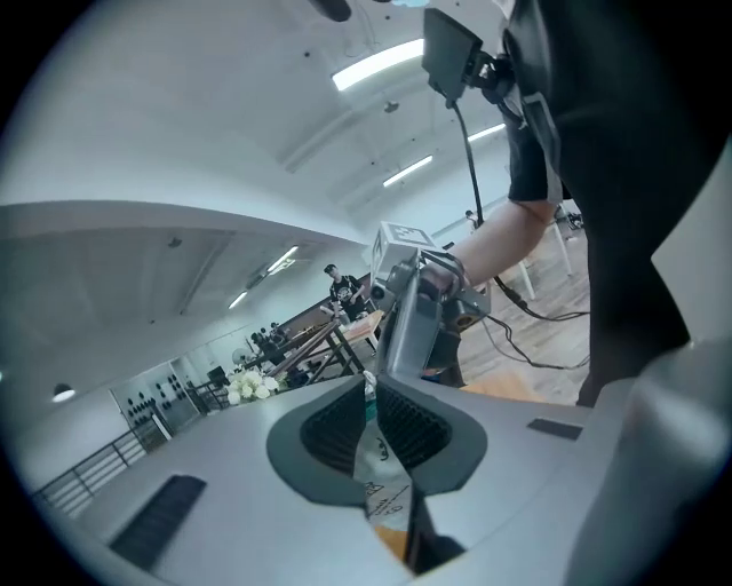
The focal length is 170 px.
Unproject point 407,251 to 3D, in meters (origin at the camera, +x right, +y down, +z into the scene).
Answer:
(0.041, -0.042, 0.174)

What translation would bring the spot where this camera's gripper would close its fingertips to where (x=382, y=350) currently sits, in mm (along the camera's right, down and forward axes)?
(7, 5, 54)

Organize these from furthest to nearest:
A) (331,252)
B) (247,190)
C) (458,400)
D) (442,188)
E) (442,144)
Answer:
(331,252) → (442,188) → (442,144) → (247,190) → (458,400)

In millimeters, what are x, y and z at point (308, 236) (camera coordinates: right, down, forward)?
(-832, -776, 2291)

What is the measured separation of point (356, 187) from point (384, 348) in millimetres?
4708

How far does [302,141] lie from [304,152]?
0.621 ft

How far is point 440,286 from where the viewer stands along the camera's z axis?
6.60 inches

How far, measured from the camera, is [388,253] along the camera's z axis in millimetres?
181

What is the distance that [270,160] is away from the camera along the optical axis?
2004 mm

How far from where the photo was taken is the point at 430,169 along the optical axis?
13.012ft

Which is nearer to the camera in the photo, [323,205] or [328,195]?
[323,205]

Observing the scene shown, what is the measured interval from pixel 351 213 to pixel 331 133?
9.064 feet

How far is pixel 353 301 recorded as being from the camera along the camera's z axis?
9.041ft

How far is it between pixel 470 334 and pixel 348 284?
1.981 meters

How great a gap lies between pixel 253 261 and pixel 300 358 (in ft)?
14.098

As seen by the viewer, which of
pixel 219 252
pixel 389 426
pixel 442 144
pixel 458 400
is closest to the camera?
pixel 458 400

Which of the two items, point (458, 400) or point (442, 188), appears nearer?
point (458, 400)

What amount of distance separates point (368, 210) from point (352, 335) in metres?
3.982

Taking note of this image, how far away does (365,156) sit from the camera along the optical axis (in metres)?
3.092

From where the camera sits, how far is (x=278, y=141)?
6.321ft

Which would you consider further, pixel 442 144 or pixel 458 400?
pixel 442 144

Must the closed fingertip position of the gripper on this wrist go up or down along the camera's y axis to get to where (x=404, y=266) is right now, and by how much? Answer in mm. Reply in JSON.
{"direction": "up", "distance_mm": 80}

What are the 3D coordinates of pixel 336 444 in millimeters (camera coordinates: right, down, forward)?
(-15, 77, 69)

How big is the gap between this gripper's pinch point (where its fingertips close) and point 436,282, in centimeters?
10.3

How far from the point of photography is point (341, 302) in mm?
2839

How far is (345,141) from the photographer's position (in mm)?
2498

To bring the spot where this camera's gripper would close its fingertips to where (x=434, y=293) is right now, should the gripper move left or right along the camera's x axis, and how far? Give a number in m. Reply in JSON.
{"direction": "right", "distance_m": 0.055}
